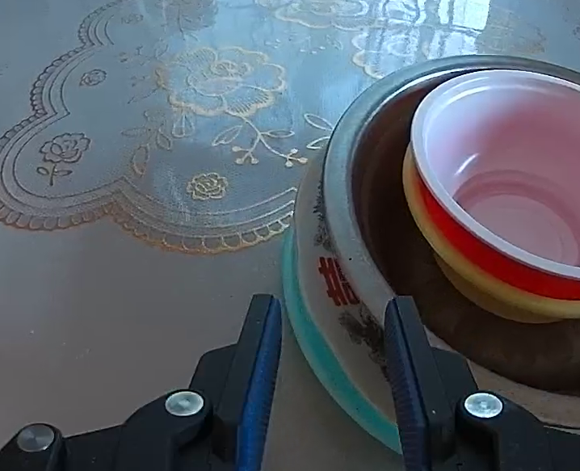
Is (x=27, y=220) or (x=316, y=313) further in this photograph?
(x=27, y=220)

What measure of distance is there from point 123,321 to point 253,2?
0.32m

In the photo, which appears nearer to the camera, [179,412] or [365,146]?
[179,412]

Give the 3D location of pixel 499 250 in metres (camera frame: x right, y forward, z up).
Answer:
(0.063, 0.140, -0.005)

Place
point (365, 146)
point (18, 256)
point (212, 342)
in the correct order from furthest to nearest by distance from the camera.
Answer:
point (18, 256), point (212, 342), point (365, 146)

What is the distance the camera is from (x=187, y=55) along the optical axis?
1.131 ft

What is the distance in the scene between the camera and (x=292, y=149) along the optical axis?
281mm

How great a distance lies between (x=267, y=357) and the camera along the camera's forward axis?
10.2cm

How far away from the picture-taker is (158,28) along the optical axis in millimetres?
371

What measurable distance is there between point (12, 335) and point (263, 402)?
0.16 metres

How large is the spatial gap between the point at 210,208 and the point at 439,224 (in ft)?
0.43

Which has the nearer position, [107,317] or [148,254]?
[107,317]

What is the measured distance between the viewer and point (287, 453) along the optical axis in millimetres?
175

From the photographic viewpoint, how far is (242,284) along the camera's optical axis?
0.730 feet

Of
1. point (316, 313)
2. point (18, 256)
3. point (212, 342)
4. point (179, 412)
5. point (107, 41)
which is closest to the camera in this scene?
point (179, 412)

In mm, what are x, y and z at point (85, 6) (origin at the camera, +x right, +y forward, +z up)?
(-197, 400, 207)

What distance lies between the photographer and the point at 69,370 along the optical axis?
0.623ft

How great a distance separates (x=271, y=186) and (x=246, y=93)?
87 millimetres

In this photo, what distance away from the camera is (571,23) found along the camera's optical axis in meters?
0.43

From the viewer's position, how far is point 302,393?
7.51 inches

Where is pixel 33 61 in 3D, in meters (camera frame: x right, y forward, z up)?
(-0.206, 0.338, 0.130)

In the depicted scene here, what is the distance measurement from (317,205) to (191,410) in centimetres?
9.9

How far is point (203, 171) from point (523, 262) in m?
0.18
